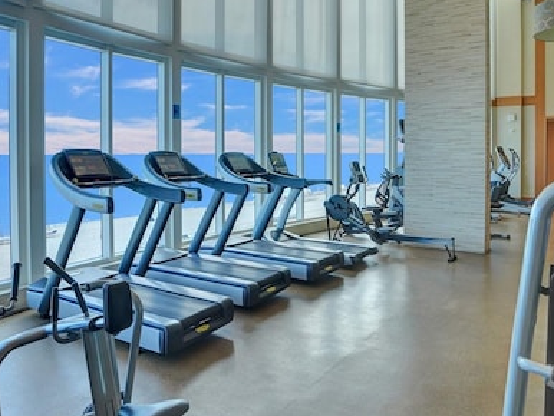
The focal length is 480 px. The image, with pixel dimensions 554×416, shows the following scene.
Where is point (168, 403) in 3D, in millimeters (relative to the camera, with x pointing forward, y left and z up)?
(1879, 407, -725)

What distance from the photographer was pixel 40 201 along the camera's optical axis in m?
4.88

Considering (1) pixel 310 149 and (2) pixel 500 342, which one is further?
(1) pixel 310 149

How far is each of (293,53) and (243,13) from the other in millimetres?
1407

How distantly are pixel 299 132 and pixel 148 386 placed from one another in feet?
21.2

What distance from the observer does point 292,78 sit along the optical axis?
844cm

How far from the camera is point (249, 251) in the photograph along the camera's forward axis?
6266 millimetres

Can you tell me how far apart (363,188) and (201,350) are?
24.5ft

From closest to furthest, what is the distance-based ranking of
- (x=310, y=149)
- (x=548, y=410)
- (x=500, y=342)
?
1. (x=548, y=410)
2. (x=500, y=342)
3. (x=310, y=149)

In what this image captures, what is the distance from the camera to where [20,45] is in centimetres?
459

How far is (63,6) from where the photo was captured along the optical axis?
15.8ft

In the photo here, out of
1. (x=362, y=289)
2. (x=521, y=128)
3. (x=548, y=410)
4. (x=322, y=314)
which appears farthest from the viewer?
(x=521, y=128)

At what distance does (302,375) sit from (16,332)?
98.7 inches

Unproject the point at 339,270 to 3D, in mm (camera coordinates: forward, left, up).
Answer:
(6424, -825, -801)

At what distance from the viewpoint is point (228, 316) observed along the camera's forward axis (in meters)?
4.12

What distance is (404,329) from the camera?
13.8ft

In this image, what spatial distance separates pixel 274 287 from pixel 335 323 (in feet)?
2.86

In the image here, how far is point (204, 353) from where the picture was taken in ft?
12.3

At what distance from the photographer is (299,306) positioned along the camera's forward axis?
4.93 meters

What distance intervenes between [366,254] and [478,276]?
1423 millimetres

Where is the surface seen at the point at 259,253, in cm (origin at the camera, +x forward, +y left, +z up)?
(621, 23, -56)

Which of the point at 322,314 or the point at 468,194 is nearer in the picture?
the point at 322,314

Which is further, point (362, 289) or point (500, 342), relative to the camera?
point (362, 289)
